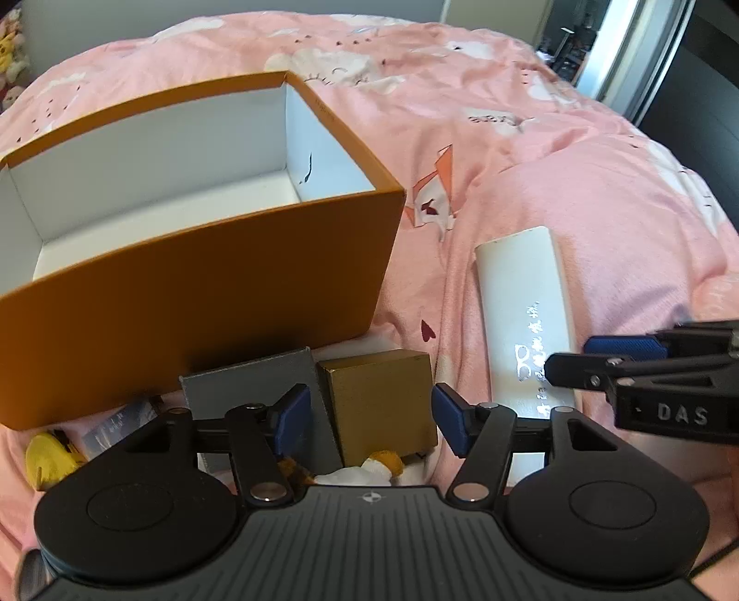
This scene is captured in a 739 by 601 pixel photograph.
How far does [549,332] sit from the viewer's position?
18.4cm

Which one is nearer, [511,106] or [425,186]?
[425,186]

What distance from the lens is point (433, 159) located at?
31.8 cm

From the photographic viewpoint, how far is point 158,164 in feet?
0.819

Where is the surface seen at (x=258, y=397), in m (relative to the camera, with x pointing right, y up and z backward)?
(-0.056, -0.045, -0.162)

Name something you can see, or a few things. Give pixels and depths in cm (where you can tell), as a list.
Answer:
- white-and-orange soft toy [379, 465]: 16.6 cm
- plastic packet [115, 423]: 15.1 cm
- white box [522, 296]: 20.1 cm
- open orange box [208, 296]: 13.1 cm
- yellow toy [46, 457]
- grey box [249, 383]: 16.2 cm

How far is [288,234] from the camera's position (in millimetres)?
127

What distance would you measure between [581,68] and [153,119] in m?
3.557

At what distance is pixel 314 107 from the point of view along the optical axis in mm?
212

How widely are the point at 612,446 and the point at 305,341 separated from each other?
16.5 cm

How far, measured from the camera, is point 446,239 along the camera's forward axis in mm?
272

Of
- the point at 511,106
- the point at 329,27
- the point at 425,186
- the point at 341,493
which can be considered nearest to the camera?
the point at 341,493

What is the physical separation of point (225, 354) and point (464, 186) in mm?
270

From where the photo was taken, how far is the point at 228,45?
1.155ft

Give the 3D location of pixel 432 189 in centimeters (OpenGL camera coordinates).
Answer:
(5.9, 11.3, -31.3)

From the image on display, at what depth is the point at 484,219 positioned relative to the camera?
0.255 m

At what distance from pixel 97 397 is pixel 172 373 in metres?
0.052

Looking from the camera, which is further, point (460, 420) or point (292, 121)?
point (292, 121)
